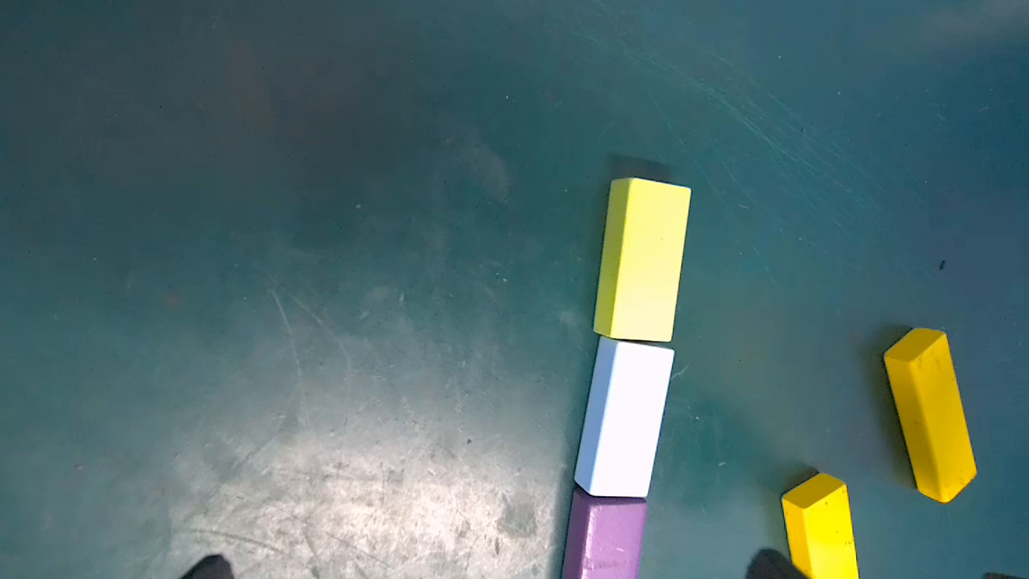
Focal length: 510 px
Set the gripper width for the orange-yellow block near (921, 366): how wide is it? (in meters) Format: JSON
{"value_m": 0.034}
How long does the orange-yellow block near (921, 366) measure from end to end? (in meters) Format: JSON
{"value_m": 0.095}
